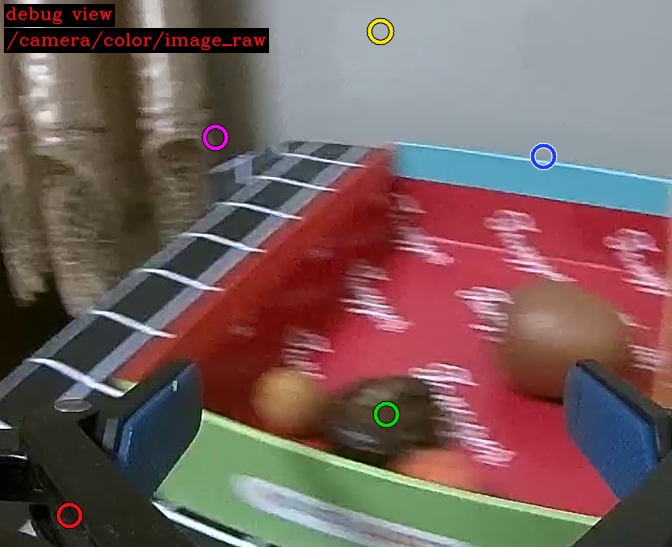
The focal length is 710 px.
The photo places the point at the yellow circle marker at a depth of 0.561 metres.
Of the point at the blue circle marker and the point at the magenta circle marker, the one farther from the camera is the point at the magenta circle marker.
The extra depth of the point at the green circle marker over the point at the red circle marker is 0.172 metres.
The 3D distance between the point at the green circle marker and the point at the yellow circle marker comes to 0.401 metres.
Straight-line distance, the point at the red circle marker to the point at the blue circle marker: 0.528 metres.
